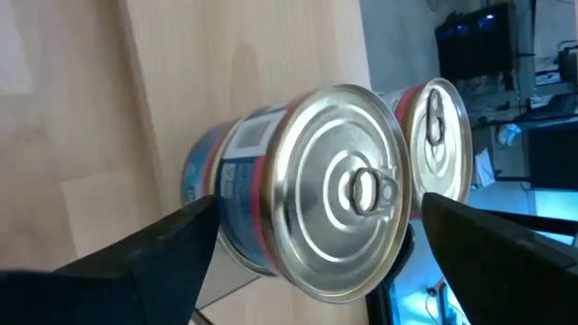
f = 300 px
- pixel (x=495, y=167) range from camera (mm): 2791
- the top tin located at (x=311, y=184) vs pixel (x=13, y=78) nearer: top tin located at (x=311, y=184)
- 3D dist pixel (x=510, y=190) to the top tin located at (x=311, y=184) (mm): 3886
- d_depth(pixel (x=510, y=190), pixel (x=283, y=21)) (mm): 2968
- pixel (x=102, y=172) vs pixel (x=567, y=87) closest: pixel (x=102, y=172)
- pixel (x=128, y=173) distance from viewpoint (mm): 184
- spatial distance pixel (x=283, y=21) to pixel (x=13, y=78) (mm): 161
